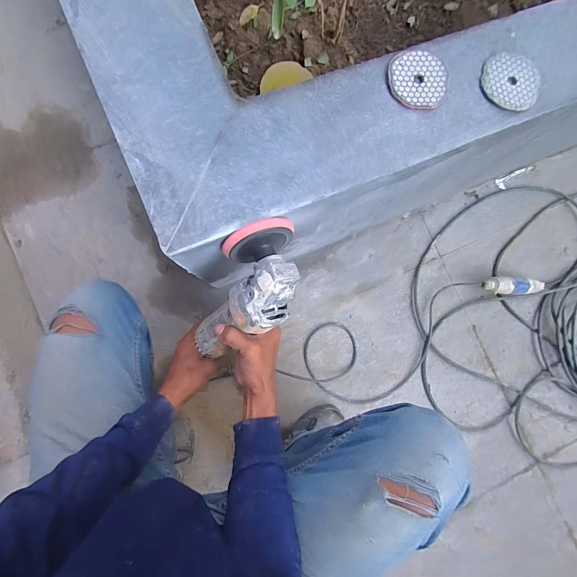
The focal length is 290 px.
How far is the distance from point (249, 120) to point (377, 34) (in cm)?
33.2

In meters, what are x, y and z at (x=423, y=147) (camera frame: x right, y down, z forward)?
(0.175, -0.183, 0.377)

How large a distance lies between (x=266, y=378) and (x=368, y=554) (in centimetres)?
21.9

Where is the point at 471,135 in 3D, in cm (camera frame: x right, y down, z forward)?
(24.2, -20.2, 38.5)

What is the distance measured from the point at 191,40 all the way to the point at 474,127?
379 mm

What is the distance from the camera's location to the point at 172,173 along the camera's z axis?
0.345 m

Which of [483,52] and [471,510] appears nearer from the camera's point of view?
[483,52]

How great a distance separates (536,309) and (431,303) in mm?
302

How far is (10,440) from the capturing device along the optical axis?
53.9 centimetres

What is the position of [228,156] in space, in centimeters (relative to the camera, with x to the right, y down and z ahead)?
(-7.3, -16.0, 35.4)

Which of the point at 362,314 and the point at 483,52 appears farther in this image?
the point at 362,314

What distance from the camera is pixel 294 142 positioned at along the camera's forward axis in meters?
0.364

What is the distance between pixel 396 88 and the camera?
1.239 feet

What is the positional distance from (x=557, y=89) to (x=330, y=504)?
620mm

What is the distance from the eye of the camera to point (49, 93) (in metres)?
0.719

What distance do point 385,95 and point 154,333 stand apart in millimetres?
626

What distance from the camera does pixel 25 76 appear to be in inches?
28.32

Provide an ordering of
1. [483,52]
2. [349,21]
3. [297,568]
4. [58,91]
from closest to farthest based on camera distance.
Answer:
[297,568], [483,52], [349,21], [58,91]

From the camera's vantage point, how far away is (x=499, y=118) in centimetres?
38.8

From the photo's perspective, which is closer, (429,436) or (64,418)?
(429,436)

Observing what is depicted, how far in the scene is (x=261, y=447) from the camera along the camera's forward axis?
37.5cm

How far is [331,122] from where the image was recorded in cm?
37.1

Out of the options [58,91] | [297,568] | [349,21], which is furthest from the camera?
[58,91]
